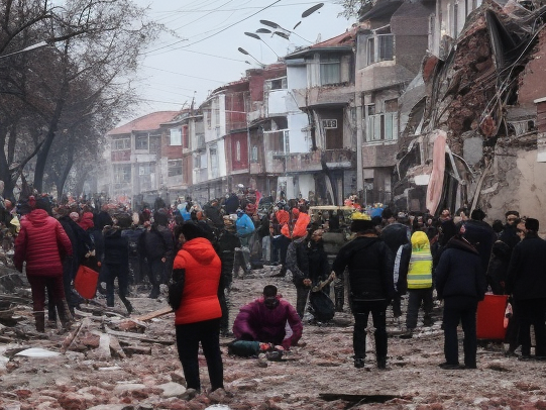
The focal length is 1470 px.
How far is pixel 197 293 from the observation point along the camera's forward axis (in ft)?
46.2

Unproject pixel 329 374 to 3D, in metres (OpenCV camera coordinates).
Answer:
(0.65, 1.96, 17.13)

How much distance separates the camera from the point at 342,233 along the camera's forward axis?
26017 millimetres

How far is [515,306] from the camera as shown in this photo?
19.1 metres

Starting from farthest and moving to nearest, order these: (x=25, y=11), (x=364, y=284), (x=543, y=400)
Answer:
1. (x=25, y=11)
2. (x=364, y=284)
3. (x=543, y=400)

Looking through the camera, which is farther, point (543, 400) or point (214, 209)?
point (214, 209)

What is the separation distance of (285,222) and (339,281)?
39.9 feet

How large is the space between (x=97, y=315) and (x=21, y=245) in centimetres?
490

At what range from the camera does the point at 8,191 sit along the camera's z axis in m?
63.5

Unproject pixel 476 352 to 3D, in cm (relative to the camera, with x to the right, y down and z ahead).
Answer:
(260, 190, 1908)

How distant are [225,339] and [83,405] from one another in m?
8.24

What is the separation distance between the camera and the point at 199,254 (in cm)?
1415

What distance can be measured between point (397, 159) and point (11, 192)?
2197cm

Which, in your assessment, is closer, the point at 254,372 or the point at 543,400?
the point at 543,400

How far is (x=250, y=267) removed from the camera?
41.7 m

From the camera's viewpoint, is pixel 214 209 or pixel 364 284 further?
pixel 214 209

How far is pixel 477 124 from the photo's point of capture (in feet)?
124

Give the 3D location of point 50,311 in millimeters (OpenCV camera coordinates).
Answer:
(-3477, 1665, 22844)

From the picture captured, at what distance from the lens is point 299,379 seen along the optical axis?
16.6 metres

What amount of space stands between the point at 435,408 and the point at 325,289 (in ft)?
37.4

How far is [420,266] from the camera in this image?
22314 millimetres

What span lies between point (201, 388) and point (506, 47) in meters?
24.0

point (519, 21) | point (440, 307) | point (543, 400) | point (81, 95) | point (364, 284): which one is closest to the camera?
point (543, 400)
